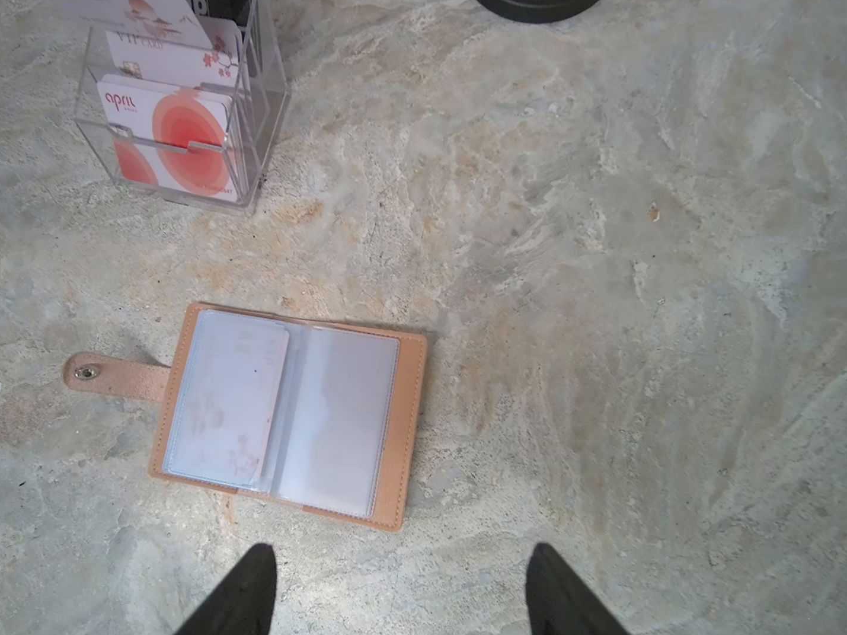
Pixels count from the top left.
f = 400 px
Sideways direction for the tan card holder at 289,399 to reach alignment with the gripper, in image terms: right.
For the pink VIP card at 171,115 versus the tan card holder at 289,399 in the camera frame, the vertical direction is up.
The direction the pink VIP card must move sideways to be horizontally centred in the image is right.
